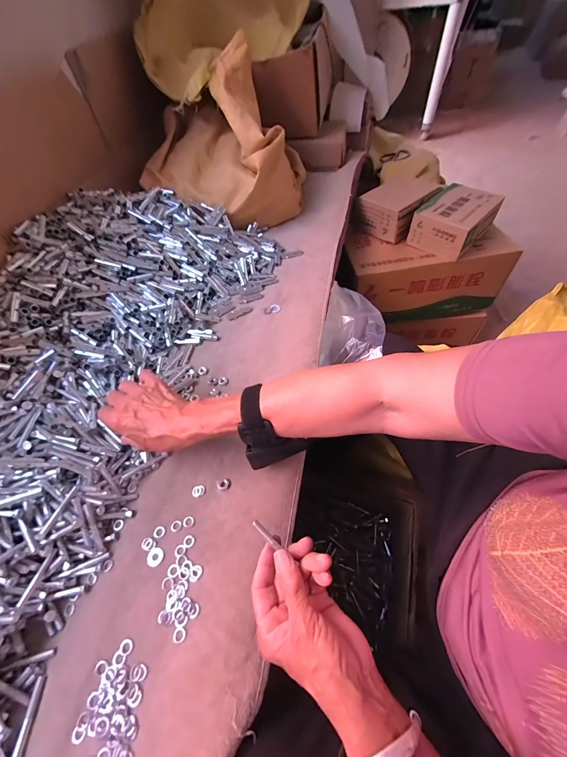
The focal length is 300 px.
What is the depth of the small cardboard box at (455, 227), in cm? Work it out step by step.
Endpoints: (467, 186), (440, 257)
Physical size ≈ 18.0 cm
Apparent size = √((467 - 440)² + (257 - 186)²) = 76 px
Distance from the camera = focal length · physical size / apparent size = 300 · 18.0 / 76 = 71.1 cm
